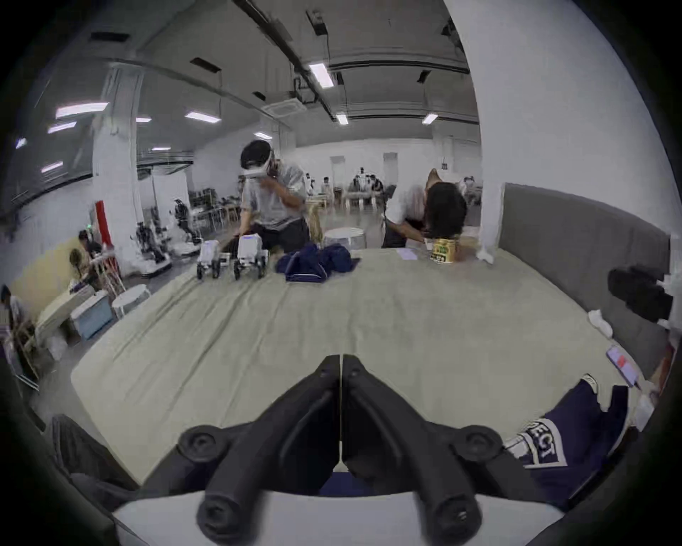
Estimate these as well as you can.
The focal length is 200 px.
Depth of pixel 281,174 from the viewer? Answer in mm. 1257
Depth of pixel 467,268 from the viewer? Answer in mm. 750
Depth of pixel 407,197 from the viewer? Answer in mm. 973
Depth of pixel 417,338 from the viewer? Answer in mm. 439
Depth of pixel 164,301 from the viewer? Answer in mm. 687
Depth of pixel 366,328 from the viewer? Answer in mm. 489
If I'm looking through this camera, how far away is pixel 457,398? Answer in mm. 282
